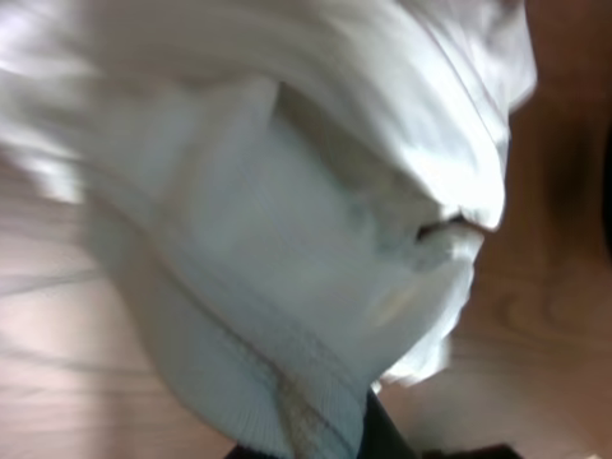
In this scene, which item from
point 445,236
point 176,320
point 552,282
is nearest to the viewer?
point 176,320

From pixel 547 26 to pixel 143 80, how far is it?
0.321m

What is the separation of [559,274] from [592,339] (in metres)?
0.166

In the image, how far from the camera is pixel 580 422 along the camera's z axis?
60.1cm

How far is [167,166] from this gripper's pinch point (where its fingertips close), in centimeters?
17.3

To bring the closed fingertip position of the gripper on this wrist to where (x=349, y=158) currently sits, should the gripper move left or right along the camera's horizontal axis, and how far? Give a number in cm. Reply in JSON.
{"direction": "right", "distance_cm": 2.6}

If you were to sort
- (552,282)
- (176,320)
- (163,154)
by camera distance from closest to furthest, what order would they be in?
(163,154)
(176,320)
(552,282)

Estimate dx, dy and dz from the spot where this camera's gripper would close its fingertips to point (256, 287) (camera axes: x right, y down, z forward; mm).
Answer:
(-35, 5, 181)

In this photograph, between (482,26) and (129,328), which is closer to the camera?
(129,328)

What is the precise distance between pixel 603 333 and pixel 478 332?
0.893 ft

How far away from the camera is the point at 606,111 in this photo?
40.4cm

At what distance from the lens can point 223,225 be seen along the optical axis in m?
0.258

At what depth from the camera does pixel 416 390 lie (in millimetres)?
397

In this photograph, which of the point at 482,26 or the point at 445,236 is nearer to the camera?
the point at 482,26

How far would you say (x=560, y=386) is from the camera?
536 mm

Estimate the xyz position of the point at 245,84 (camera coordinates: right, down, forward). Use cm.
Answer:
(-3.5, -8.3, 23.9)

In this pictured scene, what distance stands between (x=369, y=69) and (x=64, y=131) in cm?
16.7

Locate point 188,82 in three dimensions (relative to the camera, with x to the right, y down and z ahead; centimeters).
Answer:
(-6.4, -8.0, 22.7)

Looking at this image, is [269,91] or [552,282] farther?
[552,282]

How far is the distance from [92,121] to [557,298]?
0.494 m

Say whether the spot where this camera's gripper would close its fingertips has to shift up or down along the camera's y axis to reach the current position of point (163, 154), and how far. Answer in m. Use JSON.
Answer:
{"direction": "up", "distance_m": 0.075}

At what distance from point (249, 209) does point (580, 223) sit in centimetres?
38.2

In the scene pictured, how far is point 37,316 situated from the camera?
0.751ft

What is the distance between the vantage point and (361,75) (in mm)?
242

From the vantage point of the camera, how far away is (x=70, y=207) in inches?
8.67

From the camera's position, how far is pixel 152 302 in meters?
0.250

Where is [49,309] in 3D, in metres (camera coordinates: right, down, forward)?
(-0.140, 0.044, 0.230)
